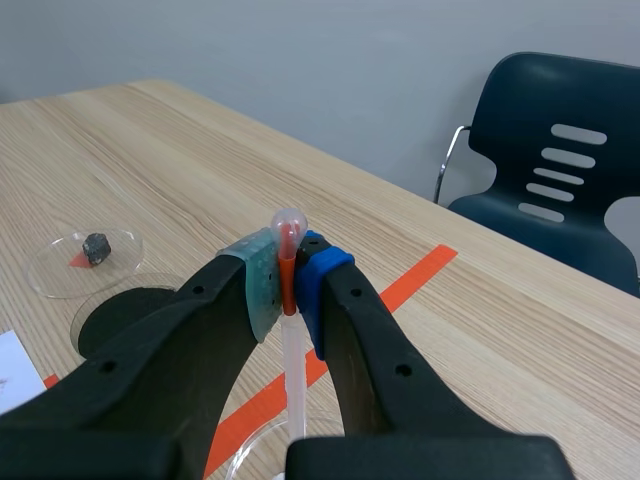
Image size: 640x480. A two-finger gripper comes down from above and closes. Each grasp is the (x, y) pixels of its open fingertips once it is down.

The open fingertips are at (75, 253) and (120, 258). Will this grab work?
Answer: Yes

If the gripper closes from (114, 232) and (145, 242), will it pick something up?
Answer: No

